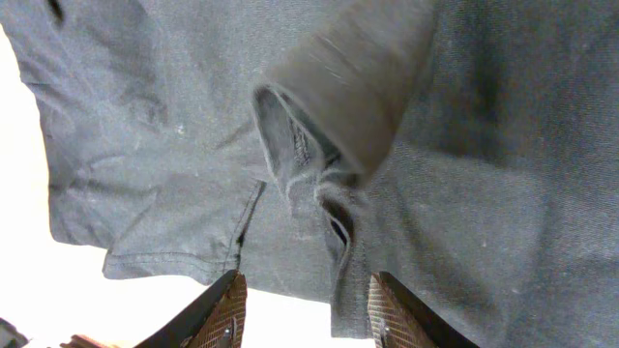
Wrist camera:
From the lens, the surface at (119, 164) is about 23.5 centimetres away.
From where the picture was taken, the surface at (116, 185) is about 24.3 centimetres away.
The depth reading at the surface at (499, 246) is 14.1 centimetres.
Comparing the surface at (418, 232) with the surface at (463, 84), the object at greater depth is the surface at (418, 232).
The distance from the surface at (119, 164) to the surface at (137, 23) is 10.8 centimetres.
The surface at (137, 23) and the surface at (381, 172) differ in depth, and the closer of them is the surface at (381, 172).
